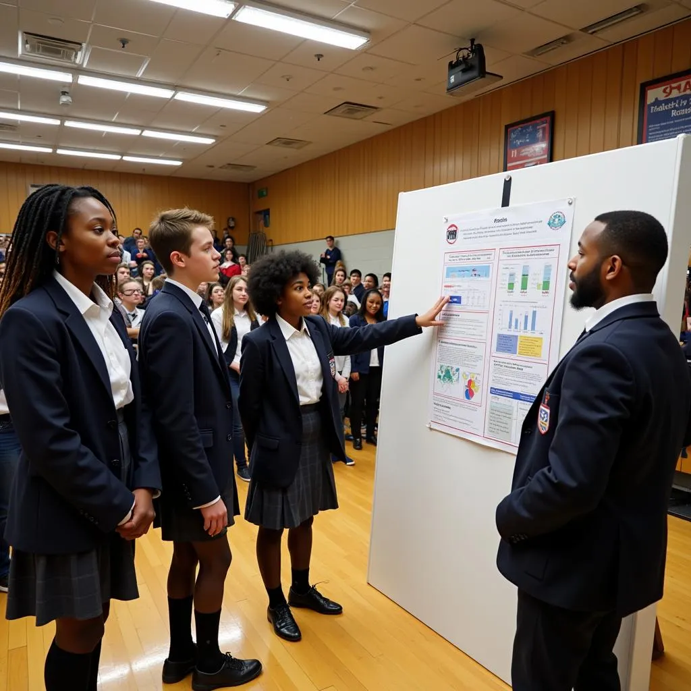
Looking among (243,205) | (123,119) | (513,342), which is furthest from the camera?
(243,205)

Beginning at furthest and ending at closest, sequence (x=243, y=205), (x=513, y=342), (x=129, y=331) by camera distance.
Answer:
(x=243, y=205), (x=129, y=331), (x=513, y=342)

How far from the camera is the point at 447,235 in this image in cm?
227

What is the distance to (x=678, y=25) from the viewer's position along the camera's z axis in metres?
5.27

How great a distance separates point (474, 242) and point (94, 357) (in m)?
1.47

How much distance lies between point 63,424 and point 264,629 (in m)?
1.55

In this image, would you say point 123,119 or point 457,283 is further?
point 123,119

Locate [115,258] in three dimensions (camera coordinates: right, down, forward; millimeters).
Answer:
(-659, -250, 1509)

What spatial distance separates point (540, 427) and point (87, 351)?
1194mm

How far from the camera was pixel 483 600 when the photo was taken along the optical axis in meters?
2.08

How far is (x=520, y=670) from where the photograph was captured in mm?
1359

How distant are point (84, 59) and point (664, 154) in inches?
268

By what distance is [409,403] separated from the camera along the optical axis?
2459 millimetres

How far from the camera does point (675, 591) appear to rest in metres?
2.70

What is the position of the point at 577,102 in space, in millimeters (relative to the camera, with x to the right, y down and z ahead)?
(2751, -2879, 6262)

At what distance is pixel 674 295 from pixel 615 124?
5243 mm

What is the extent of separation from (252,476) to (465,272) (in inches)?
48.9

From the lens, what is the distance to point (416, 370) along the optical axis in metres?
2.43

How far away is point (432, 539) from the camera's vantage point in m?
2.32

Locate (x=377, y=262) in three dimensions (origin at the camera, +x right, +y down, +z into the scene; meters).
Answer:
(0.58, -1.51, 9.61)

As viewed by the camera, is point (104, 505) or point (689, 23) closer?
point (104, 505)

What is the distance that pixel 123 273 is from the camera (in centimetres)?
564

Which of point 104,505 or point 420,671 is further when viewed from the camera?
point 420,671
